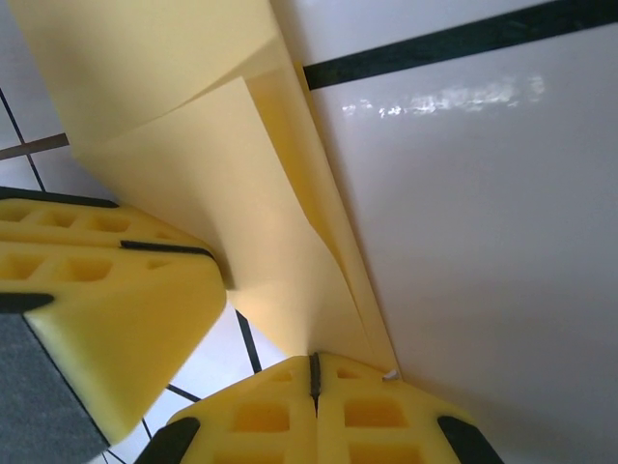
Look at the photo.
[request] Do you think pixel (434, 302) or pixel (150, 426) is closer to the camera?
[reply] Pixel (434, 302) is nearer the lens.
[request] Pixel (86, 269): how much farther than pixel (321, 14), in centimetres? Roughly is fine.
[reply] The gap is 2 cm.
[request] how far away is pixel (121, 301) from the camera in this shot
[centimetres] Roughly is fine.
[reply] Estimated at 7 cm.
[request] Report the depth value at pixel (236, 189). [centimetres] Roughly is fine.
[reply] Somewhere near 9 cm.
